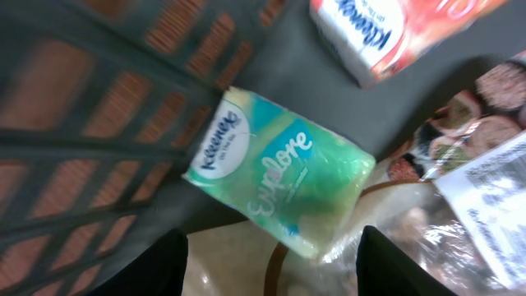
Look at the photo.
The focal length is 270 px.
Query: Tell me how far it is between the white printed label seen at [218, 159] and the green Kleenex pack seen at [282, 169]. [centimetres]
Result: about 3.2 cm
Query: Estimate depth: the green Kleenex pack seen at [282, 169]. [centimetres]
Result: about 11.9 cm
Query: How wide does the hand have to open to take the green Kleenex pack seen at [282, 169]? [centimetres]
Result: about 5.2 cm
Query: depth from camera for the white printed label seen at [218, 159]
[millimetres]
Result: about 130 mm
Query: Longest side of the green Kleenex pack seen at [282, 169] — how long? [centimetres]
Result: about 7.6 cm
